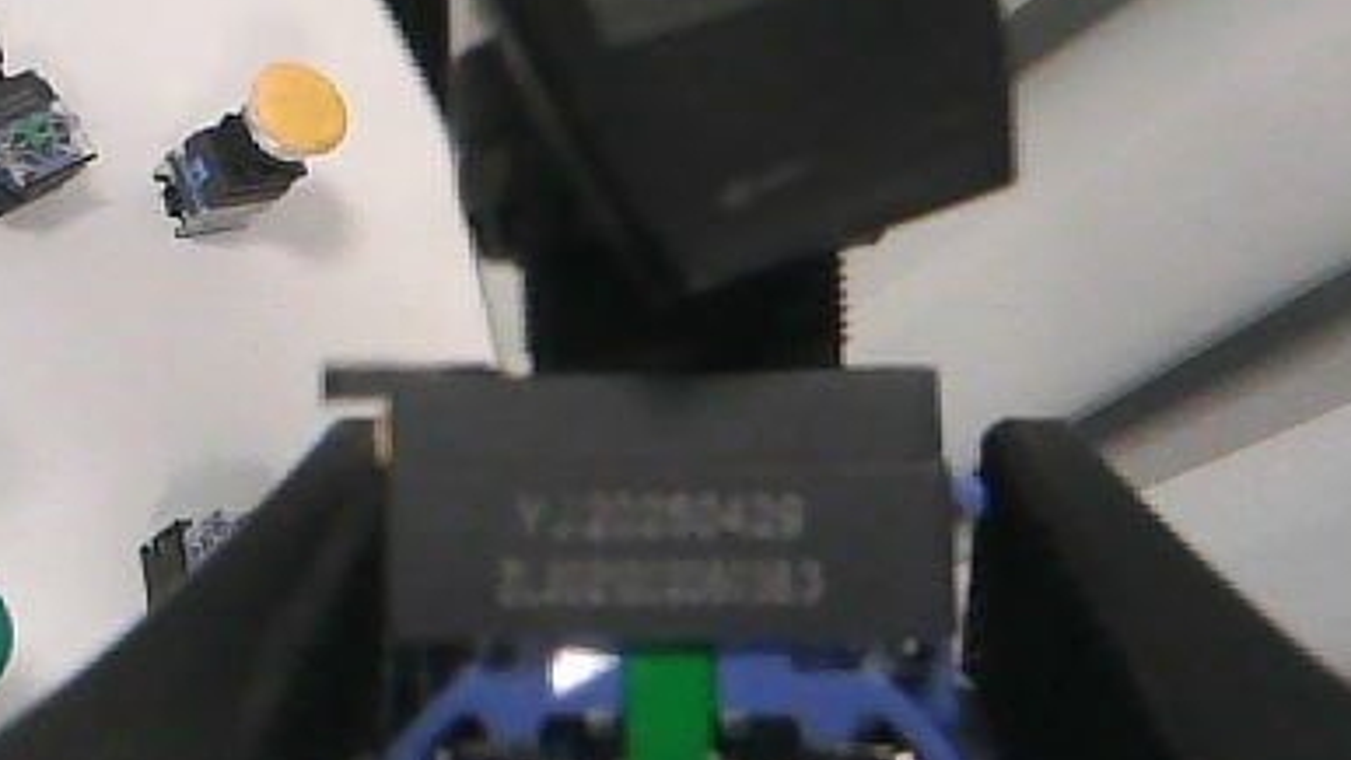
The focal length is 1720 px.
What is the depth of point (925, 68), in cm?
8.7
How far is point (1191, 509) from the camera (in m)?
0.464
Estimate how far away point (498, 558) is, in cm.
9.6
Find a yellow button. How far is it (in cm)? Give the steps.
Location: (299, 113)
Endpoints: (262, 73), (334, 145)
Apparent span = sqrt((334 - 262)^2 + (145 - 73)^2) = 102 px
Physical span ≈ 3.7 cm
Depth = focal length * physical span / apparent span = 1720 * 3.7 / 102 = 62.4 cm
